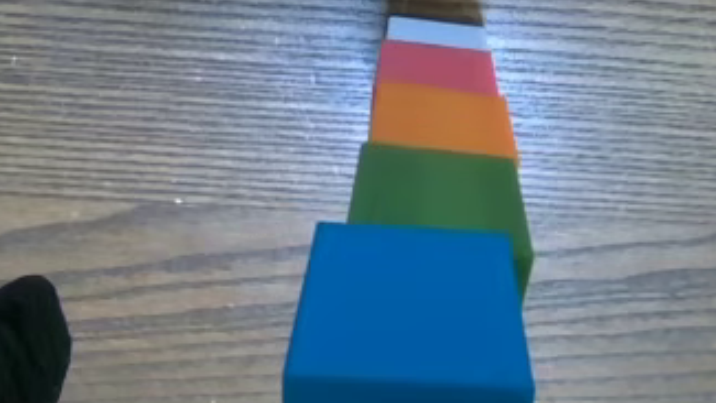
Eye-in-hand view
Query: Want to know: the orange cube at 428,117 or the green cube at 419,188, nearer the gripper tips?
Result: the green cube
